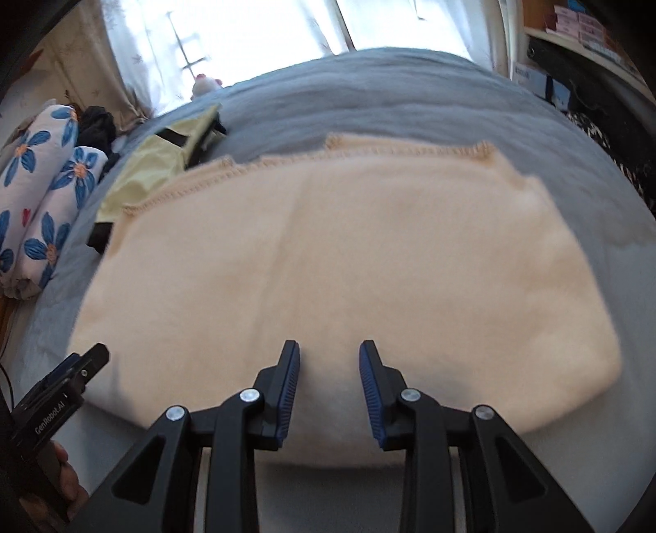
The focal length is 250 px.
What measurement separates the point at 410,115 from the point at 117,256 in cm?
49.0

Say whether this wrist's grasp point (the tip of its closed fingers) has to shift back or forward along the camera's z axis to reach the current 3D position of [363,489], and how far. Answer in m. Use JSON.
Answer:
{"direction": "back", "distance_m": 0.031}

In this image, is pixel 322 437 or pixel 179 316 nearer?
pixel 322 437

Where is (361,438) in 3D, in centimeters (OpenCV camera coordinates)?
(1.7, 8.1, 11.2)

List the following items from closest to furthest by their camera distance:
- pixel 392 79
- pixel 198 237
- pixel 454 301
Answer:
pixel 454 301
pixel 198 237
pixel 392 79

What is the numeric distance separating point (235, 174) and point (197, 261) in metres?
0.127

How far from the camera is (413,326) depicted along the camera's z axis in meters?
0.144

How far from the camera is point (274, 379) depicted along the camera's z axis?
3.51 inches

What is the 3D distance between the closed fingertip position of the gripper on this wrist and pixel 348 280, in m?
0.054

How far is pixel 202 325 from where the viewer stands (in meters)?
0.165

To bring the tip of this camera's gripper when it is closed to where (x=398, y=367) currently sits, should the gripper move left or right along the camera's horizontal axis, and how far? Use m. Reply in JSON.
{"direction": "right", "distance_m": 0.037}

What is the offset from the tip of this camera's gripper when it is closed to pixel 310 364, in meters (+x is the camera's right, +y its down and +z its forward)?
(-0.012, 0.010, 0.008)

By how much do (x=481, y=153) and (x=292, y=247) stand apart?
24.0cm

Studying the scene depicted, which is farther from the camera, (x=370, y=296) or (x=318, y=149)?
(x=318, y=149)

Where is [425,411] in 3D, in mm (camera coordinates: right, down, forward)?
(30, 41, 68)

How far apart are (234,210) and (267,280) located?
0.325ft

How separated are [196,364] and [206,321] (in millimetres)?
33

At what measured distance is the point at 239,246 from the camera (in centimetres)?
19.6

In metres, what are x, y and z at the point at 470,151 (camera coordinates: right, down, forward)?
(0.163, -0.151, 0.229)

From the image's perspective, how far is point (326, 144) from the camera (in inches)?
10.94

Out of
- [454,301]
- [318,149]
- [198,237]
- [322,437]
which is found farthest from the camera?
[318,149]

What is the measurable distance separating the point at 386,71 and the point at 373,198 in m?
0.559

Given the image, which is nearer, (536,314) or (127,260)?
(536,314)

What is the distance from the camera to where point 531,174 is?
21.9cm

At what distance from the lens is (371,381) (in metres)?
0.092

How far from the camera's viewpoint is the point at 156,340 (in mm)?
164

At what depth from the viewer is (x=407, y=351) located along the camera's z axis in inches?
5.32
